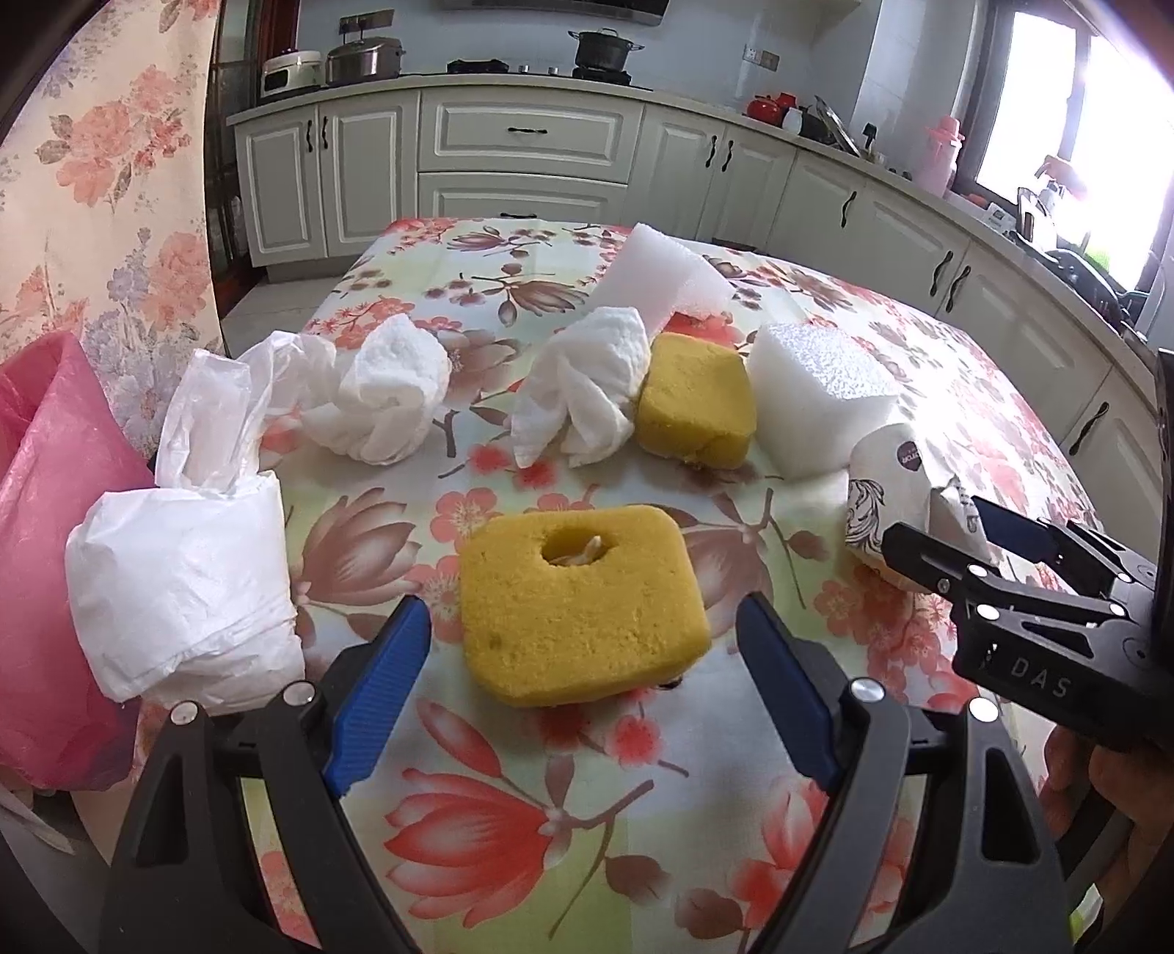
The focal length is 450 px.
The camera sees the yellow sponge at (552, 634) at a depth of 4.4 in.
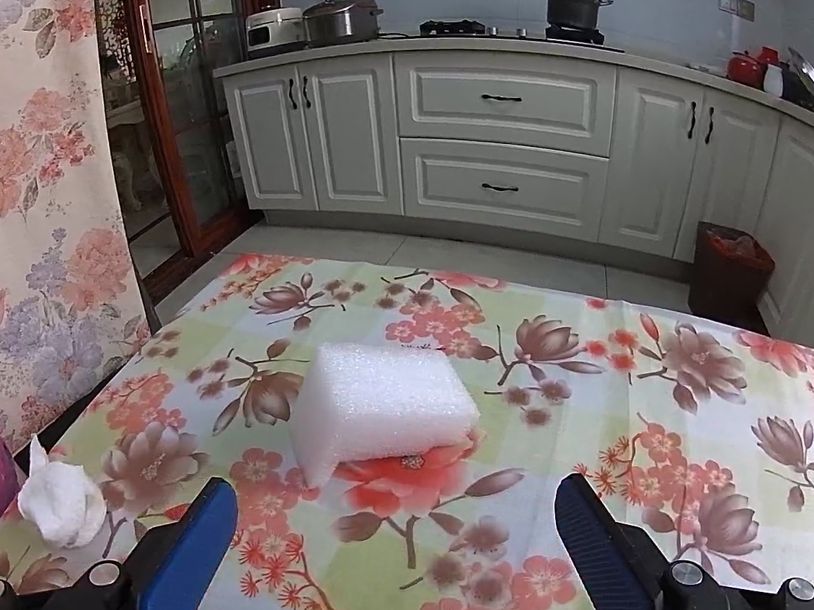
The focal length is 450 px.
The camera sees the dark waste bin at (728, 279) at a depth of 42.0 in.
